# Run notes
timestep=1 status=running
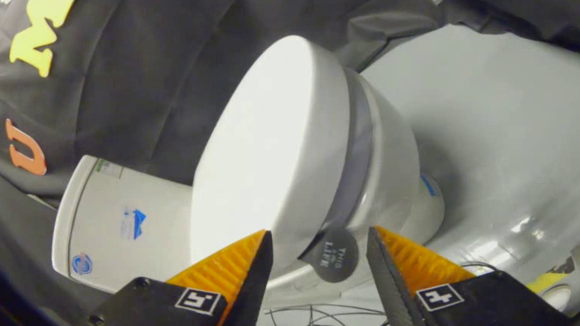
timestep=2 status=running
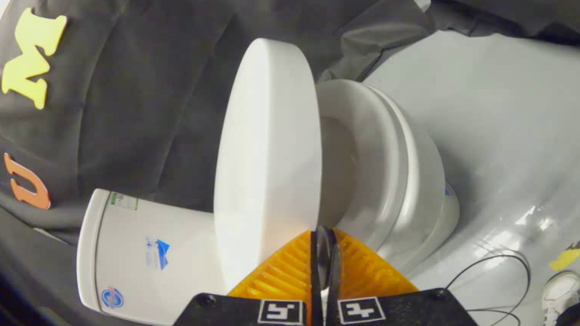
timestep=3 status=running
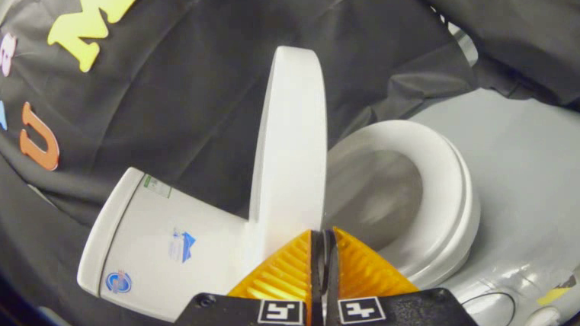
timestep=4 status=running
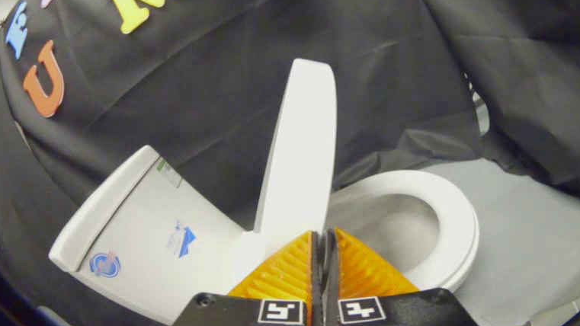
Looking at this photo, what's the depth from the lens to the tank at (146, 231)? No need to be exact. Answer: 13 inches
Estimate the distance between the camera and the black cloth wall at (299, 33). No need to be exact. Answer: 30 inches
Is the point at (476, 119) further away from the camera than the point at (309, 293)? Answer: Yes
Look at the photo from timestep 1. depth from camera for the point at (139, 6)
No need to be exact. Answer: 21 inches
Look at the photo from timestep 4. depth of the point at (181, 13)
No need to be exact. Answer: 25 inches
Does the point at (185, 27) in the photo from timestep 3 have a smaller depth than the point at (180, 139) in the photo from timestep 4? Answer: Yes
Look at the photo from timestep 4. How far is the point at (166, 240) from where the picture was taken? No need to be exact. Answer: 14 inches
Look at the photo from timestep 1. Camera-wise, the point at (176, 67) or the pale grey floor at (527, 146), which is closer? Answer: The pale grey floor at (527, 146)
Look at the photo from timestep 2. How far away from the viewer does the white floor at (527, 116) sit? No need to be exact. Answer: 14 inches
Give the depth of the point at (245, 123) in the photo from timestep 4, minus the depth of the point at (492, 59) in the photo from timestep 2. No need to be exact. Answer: 18 inches
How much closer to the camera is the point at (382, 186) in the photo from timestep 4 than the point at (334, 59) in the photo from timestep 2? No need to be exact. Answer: 17 inches
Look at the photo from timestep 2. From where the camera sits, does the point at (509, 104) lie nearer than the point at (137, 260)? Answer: No
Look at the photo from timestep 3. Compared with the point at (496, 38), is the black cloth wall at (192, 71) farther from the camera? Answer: Yes
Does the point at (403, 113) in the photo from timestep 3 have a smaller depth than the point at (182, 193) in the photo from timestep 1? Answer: No
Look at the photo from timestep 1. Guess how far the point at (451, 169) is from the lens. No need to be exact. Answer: 19 inches
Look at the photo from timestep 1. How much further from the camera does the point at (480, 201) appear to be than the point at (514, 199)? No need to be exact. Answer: 3 inches
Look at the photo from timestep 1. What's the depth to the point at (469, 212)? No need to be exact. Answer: 16 inches
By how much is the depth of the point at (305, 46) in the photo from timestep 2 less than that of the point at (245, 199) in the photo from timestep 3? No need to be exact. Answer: 14 inches
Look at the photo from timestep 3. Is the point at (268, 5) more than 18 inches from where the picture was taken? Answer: Yes
